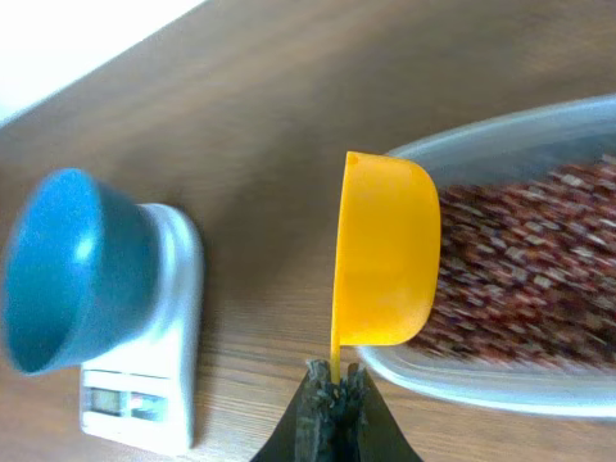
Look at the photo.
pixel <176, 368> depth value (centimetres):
35.8
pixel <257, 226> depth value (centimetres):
36.5
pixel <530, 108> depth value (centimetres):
24.0
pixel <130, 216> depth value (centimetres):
34.8
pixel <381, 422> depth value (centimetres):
6.4
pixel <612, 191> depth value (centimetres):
16.9
